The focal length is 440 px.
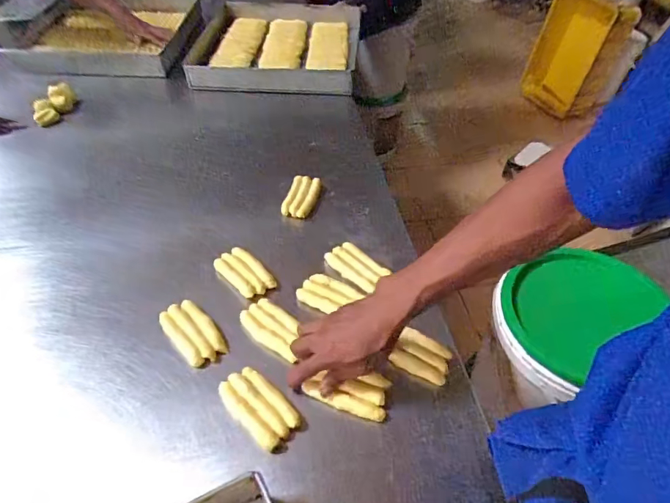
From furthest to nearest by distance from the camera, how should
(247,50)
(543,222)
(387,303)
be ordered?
(247,50) > (387,303) > (543,222)

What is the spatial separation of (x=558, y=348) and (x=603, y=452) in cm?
41.0

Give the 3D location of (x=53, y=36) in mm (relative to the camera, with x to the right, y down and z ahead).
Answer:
(-835, -639, 1320)

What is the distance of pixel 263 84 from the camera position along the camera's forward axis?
3.474ft

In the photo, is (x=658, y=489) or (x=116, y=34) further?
(x=116, y=34)

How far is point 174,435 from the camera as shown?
51.9 cm

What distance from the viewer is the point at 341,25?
4.441 feet

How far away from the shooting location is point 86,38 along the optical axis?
1328mm

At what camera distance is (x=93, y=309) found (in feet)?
2.132

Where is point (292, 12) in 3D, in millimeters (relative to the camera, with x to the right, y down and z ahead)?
(-130, -724, 1348)

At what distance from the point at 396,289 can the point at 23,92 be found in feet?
3.549

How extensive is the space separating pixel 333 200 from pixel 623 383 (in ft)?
1.830

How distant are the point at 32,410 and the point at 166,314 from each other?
0.197 meters

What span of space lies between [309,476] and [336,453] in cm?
4.0

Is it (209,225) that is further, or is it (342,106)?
(342,106)

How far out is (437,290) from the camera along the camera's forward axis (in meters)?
0.452

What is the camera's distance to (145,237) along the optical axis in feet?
2.380

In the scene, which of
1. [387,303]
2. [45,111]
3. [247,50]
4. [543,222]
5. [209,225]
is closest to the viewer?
[543,222]

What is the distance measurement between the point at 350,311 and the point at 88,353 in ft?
1.194

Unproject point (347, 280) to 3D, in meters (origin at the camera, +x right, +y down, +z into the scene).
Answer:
(0.019, 0.044, 0.681)

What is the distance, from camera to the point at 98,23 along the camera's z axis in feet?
4.251

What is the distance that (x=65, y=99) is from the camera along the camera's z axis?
1051 mm

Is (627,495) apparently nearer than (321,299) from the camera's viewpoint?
Yes
